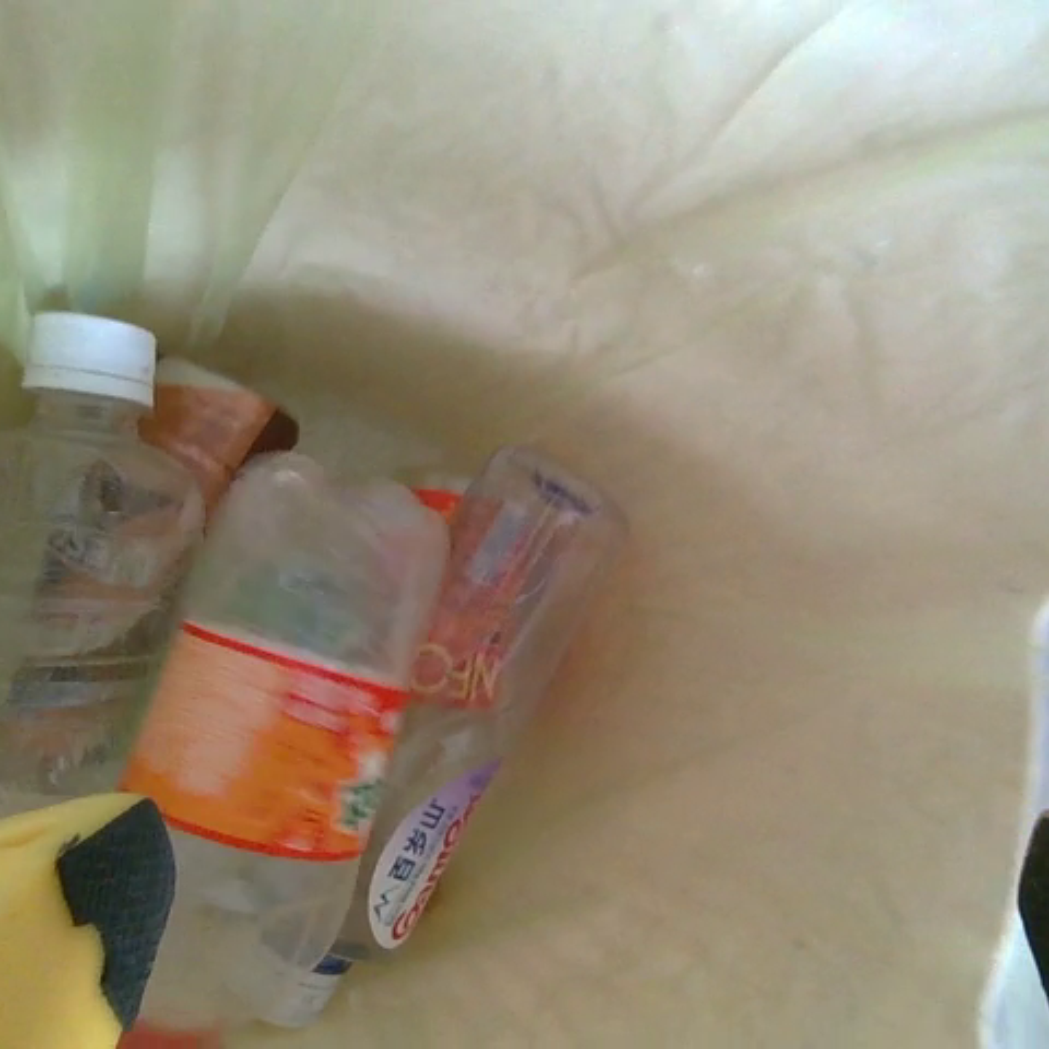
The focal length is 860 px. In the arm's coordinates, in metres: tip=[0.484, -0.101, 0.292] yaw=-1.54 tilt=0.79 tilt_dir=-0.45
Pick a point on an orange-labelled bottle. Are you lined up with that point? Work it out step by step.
Orange-labelled bottle: at (265, 744)
Spot straight below the gripper: (362, 778)
Offset right in the image ≈ -0.024 m
Offset up in the image ≈ 0.008 m
Image right, in the arm's axes = (cos(yaw), sin(yaw)) = (cos(-1.54), sin(-1.54)) = (0.031, -1.000)
Image up, in the arm's axes = (-sin(yaw), cos(yaw)) = (1.000, 0.031)
Move = offset right × image right + offset up × image up = -0.024 × (0.031, -1.000) + 0.008 × (1.000, 0.031) = (0.007, 0.024) m
Target = tip + move = (0.484, -0.101) + (0.007, 0.024) = (0.491, -0.077) m
Distance to move = √(0.007² + 0.024²) = 0.025 m
Lined up (within 0.02 m)? 0.025 ≥ 0.02, so no
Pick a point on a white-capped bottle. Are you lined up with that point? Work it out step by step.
White-capped bottle: at (68, 525)
Spot straight below the gripper: (362, 778)
Offset right in the image ≈ -0.076 m
Offset up in the image ≈ 0.064 m
Image right, in the arm's axes = (cos(yaw), sin(yaw)) = (cos(-1.54), sin(-1.54)) = (0.031, -1.000)
Image up, in the arm's axes = (-sin(yaw), cos(yaw)) = (1.000, 0.031)
Move = offset right × image right + offset up × image up = -0.076 × (0.031, -1.000) + 0.064 × (1.000, 0.031) = (0.062, 0.078) m
Target = tip + move = (0.484, -0.101) + (0.062, 0.078) = (0.546, -0.023) m
Distance to move = √(0.062² + 0.078²) = 0.100 m
Lined up (within 0.02 m)? 0.100 ≥ 0.02, so no
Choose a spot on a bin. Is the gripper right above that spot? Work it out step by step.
Bin: at (844, 328)
Spot straight below the gripper: (362, 778)
Offset right in the image ≈ 0.074 m
Offset up in the image ≈ 0.094 m
Image right, in the arm's axes = (cos(yaw), sin(yaw)) = (cos(-1.54), sin(-1.54)) = (0.031, -1.000)
Image up, in the arm's axes = (-sin(yaw), cos(yaw)) = (1.000, 0.031)
Move = offset right × image right + offset up × image up = 0.074 × (0.031, -1.000) + 0.094 × (1.000, 0.031) = (0.096, -0.071) m
Target = tip + move = (0.484, -0.101) + (0.096, -0.071) = (0.580, -0.172) m
Distance to move = √(0.096² + (-0.071)²) = 0.119 m
Lined up (within 0.02 m)? 0.119 ≥ 0.02, so no
